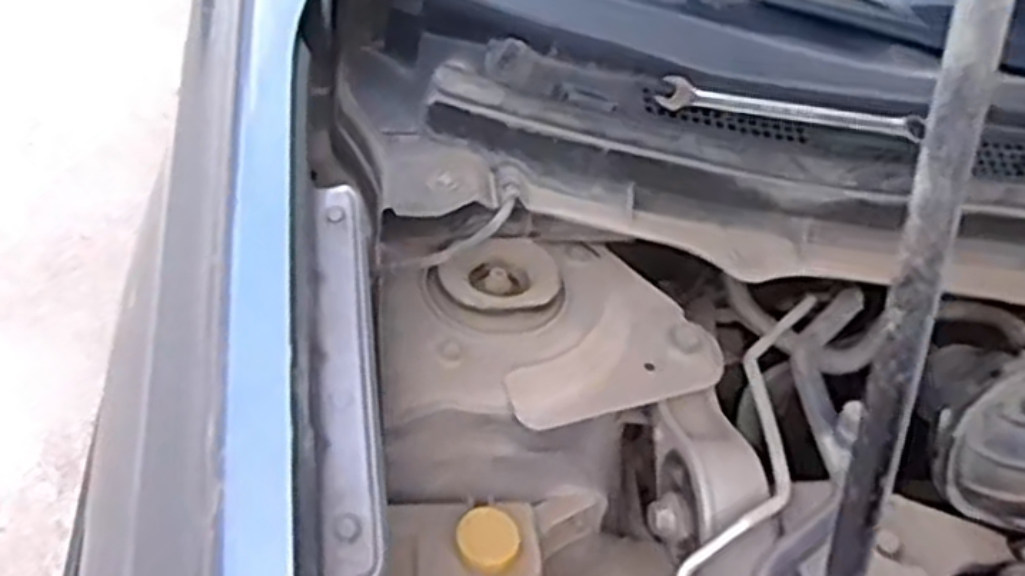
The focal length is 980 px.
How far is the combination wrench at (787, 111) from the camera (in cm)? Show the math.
Edge pixels: (654, 94), (924, 130)
Physical size across the line of sight ≈ 16.9 cm
Size in pixels = √((924 − 654)² + (130 − 94)²) = 272 px
Depth = focal length × physical size ÷ size in pixels = 980 × 16.9 ÷ 272 = 60.9 cm
